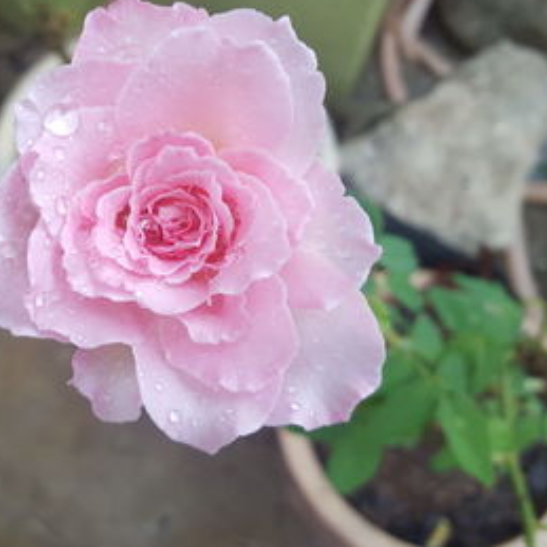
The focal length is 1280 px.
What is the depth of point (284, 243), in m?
0.264
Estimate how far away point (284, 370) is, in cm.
26.8
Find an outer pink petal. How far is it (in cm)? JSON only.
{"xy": [210, 93], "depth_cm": 27.1}
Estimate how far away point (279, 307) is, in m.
0.268
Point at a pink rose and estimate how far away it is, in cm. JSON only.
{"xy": [182, 229], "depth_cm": 27.2}
